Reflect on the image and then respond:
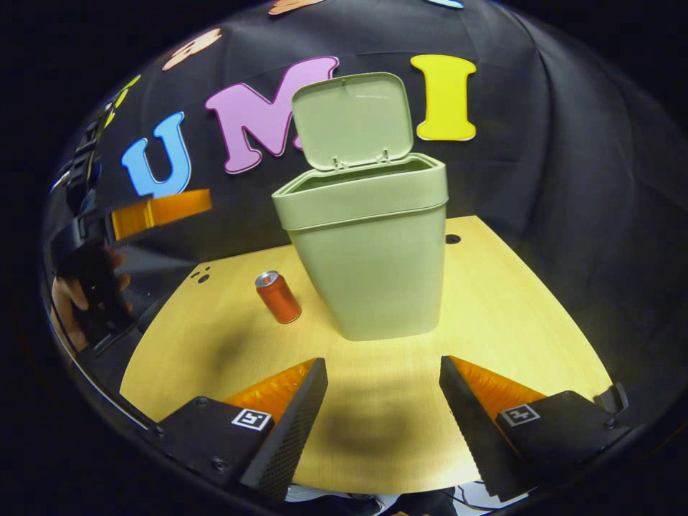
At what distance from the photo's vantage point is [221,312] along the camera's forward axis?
558 mm

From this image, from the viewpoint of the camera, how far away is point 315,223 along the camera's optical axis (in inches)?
9.67

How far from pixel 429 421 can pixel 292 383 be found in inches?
9.30

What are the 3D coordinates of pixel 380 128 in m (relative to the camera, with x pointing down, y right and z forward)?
(-0.249, 0.053, 0.328)

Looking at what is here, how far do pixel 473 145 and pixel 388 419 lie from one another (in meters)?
0.676

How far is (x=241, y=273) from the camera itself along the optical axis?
2.349 ft

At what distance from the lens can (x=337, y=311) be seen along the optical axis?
1.104ft

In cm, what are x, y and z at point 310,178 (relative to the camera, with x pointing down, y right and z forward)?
(-15.4, -6.0, 36.8)

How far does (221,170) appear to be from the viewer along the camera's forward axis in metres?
0.536

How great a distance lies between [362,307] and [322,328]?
0.148 m

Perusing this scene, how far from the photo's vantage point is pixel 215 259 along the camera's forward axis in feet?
2.766

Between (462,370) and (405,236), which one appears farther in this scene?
(405,236)

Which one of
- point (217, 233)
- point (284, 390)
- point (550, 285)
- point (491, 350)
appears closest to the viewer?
point (284, 390)

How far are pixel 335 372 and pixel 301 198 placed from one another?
0.974 feet

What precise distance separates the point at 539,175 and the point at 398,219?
1.908ft

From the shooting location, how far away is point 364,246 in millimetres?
259

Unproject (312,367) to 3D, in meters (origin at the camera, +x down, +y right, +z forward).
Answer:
(0.078, -0.022, 0.131)

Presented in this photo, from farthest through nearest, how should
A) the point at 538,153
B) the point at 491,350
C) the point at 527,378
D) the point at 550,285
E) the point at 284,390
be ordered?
the point at 550,285
the point at 538,153
the point at 491,350
the point at 527,378
the point at 284,390

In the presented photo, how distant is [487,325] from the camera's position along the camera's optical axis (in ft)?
1.023

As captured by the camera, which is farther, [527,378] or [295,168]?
[295,168]

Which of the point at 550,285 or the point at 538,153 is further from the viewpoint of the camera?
the point at 550,285

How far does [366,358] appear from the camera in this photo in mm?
340

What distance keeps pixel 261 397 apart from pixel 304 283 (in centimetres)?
48.9
